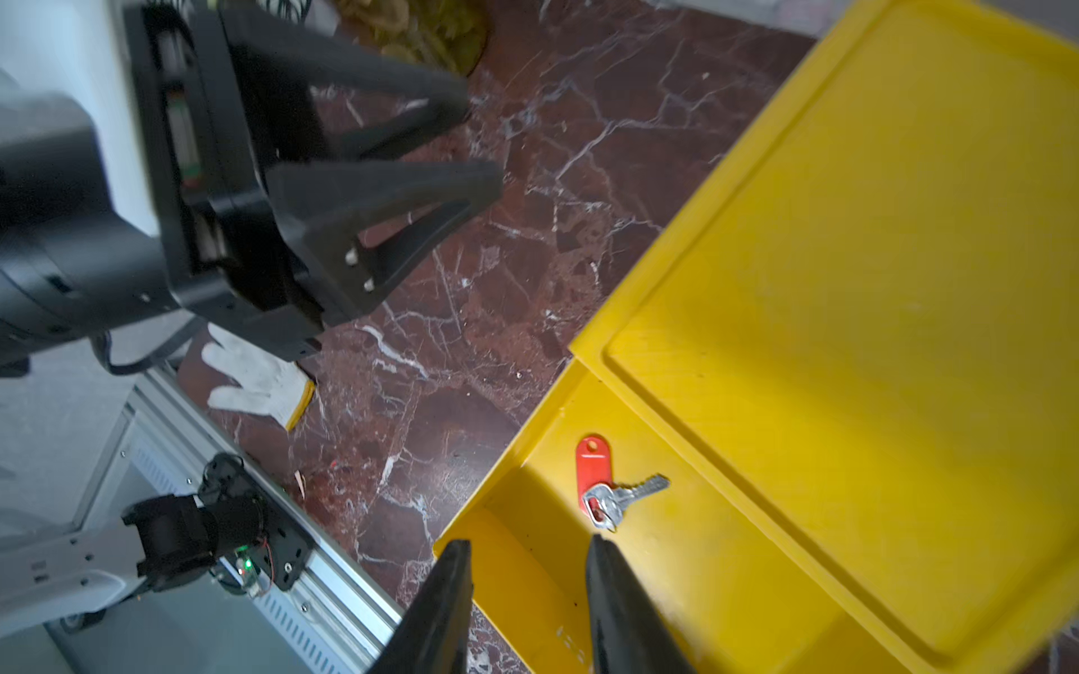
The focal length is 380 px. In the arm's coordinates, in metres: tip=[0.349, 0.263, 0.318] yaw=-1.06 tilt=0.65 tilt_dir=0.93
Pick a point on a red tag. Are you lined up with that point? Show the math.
Red tag: pixel (593, 450)
Spot straight below the gripper: (602, 456)
Error right in the image ≈ -0.006 m
Error up in the image ≈ 0.002 m
Image right, in the arm's axes = (cos(yaw), sin(yaw)) = (cos(-1.06), sin(-1.06)) = (0.489, -0.872)
Image up, in the arm's axes = (-sin(yaw), cos(yaw)) = (0.872, 0.489)
Move = error right × image right + error up × image up = -0.006 × (0.489, -0.872) + 0.002 × (0.872, 0.489) = (-0.001, 0.006) m
New position = tip + move = (0.349, 0.263) + (-0.001, 0.006) = (0.348, 0.269) m
Distance to move = √((-0.001)² + 0.006²) = 0.006 m
Lined up (within 0.02 m)? 0.006 < 0.02, so yes
